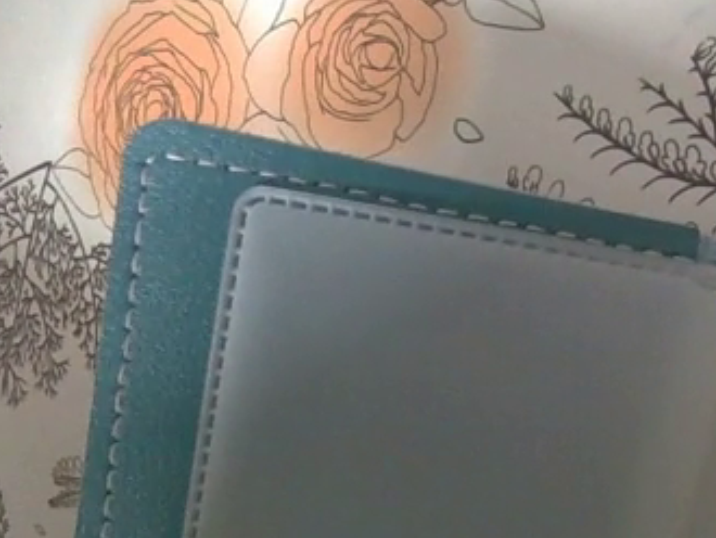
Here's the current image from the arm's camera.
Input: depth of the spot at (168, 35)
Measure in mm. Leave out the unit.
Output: 146
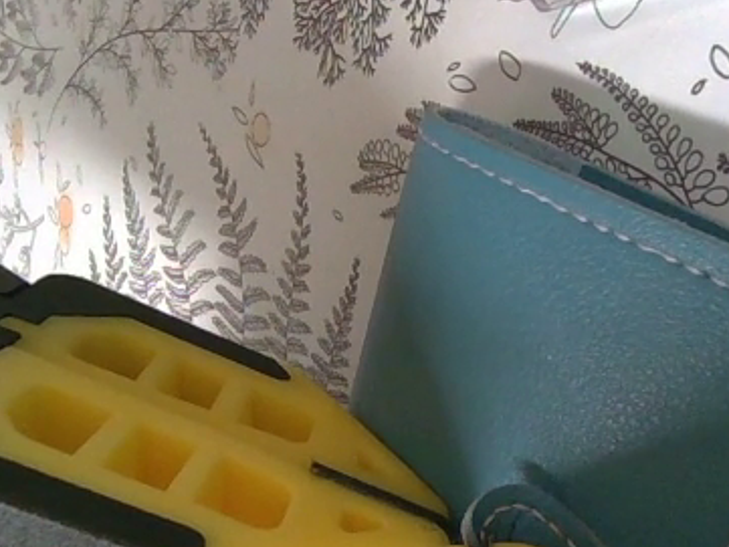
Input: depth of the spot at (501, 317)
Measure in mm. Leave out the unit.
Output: 100
